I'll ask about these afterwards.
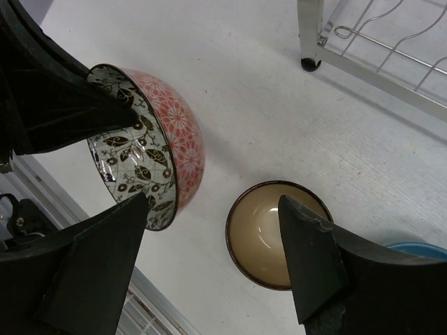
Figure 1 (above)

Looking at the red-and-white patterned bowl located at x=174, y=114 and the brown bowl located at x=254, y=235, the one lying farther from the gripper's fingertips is the brown bowl.
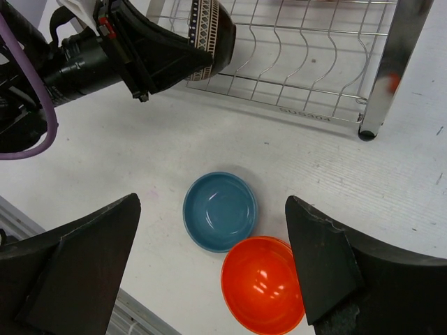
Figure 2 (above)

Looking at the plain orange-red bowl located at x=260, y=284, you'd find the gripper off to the left in this shot.
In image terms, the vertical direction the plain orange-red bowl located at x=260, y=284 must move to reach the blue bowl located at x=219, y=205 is up.
